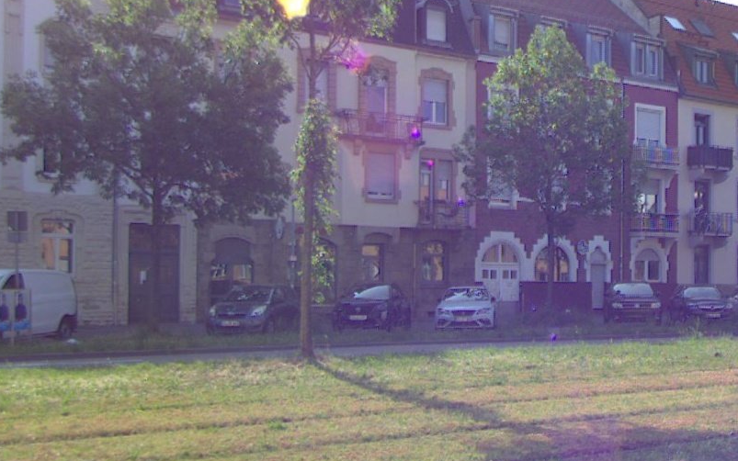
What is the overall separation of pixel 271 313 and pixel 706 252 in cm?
2910

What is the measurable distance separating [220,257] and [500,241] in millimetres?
12656

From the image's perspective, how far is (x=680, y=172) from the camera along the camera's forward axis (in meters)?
45.0

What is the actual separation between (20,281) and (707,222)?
3485 cm

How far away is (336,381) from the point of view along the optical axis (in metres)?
12.0

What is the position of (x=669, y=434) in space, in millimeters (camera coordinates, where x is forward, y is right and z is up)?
(7974, 2764, -1807)

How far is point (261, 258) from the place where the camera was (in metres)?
35.9

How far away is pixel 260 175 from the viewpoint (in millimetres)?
27568

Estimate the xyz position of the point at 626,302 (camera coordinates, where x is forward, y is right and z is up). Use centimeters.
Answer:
(2949, 867, -233)

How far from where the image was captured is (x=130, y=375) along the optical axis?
12398mm

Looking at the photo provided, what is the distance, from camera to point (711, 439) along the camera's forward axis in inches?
291

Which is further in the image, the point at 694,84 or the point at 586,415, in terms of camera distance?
the point at 694,84

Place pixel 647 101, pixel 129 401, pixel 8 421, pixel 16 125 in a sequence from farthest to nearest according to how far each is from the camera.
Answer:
1. pixel 647 101
2. pixel 16 125
3. pixel 129 401
4. pixel 8 421

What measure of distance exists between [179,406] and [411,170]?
1113 inches

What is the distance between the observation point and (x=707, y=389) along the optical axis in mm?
10674

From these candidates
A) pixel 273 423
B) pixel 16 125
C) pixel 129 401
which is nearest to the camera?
pixel 273 423

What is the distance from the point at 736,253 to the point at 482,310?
86.8ft

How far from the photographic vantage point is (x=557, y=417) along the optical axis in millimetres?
8893

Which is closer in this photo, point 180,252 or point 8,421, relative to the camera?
point 8,421

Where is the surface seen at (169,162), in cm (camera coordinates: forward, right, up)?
(2377, -485, 162)

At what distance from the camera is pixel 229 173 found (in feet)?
89.2

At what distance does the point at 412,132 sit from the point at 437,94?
2.60 meters

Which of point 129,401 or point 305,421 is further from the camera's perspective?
point 129,401
